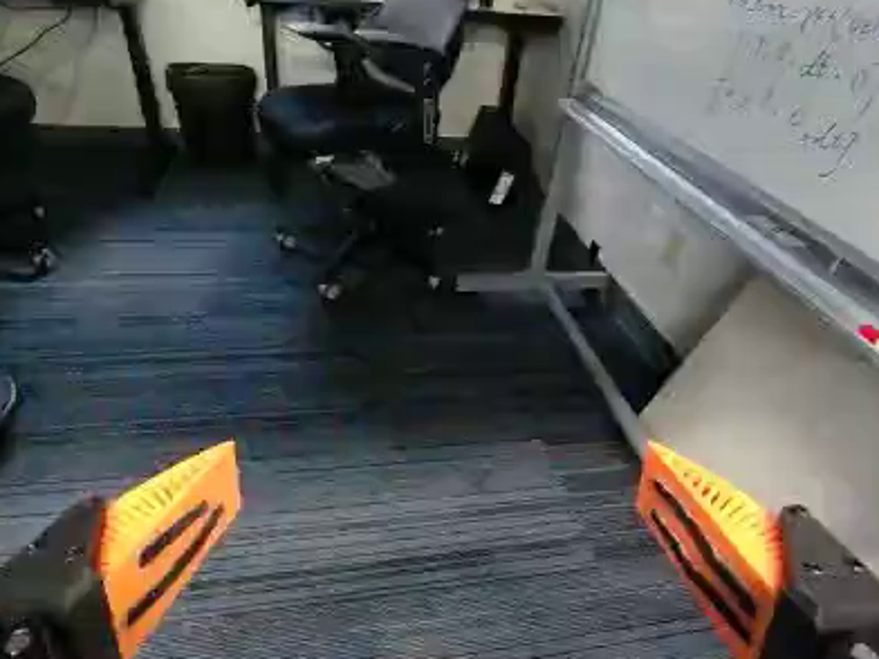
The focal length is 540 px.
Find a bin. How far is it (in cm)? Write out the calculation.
Location: (214, 115)
Opposite edges: (210, 63), (210, 166)
Size in pixels = 166 - 63 = 103 px
True size ≈ 46.0 cm
Distance from the camera = focal length * true size / size in pixels = 540 * 46.0 / 103 = 241.2 cm
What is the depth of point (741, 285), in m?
1.268
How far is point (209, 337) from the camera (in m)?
1.597
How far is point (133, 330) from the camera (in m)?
1.588
